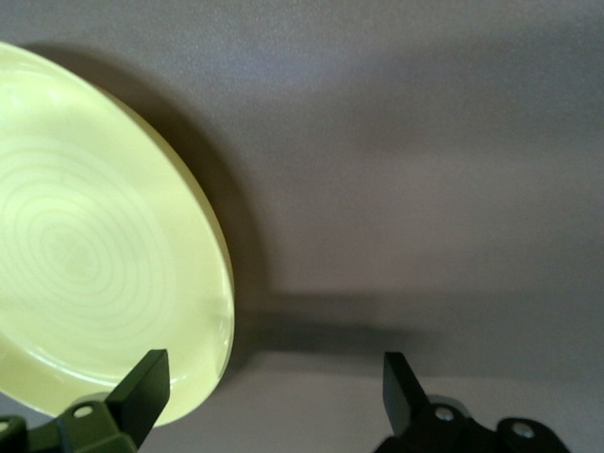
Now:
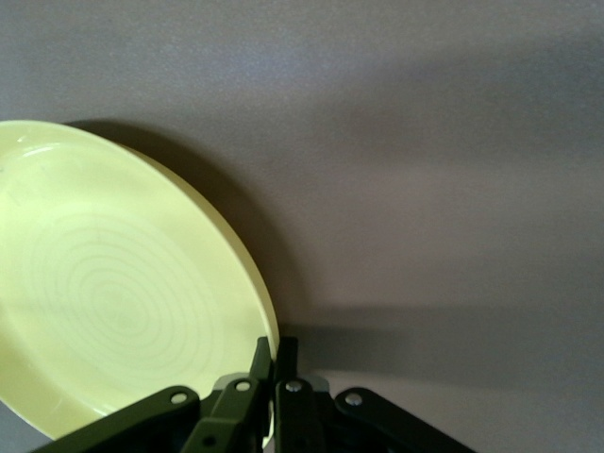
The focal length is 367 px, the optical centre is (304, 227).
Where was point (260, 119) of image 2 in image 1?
[203, 103]
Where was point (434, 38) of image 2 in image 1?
[360, 17]
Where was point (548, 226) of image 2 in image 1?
[482, 200]
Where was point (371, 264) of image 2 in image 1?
[318, 243]
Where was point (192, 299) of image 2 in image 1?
[152, 283]
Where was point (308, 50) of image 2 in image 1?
[242, 33]
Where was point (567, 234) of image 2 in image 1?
[500, 206]
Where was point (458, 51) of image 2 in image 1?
[384, 29]
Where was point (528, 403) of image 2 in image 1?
[475, 373]
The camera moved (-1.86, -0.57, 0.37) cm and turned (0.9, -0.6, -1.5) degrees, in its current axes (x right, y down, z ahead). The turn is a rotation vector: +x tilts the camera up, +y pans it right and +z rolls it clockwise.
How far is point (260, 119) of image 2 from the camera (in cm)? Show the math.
In image 1: (203, 103)
Lens distortion: small
Without the rotation = (203, 103) rotated by (-0.9, 0.6, 1.5) degrees = (211, 107)
Shift in x = 211 - 260 = -49 px
Pixels from centre = 211 - 304 = -93 px
Depth = (focal length * move right - pixels from centre * move ahead) / shift = (367 * (-1.86) - (-93) * 0.37) / (-49) = (-682.62 - (-34.41)) / (-49) = -648.21 / (-49) = 13.2 cm
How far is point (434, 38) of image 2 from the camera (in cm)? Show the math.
In image 1: (360, 17)
Lens distortion: small
Without the rotation = (360, 17) rotated by (-0.9, 0.6, 1.5) degrees = (369, 26)
Shift in x = 369 - 434 = -65 px
Pixels from centre = 369 - 304 = 65 px
Depth = (focal length * move right - pixels from centre * move ahead) / shift = (367 * (-1.86) - 65 * 0.37) / (-65) = (-682.62 - 24.05) / (-65) = -706.67 / (-65) = 10.9 cm
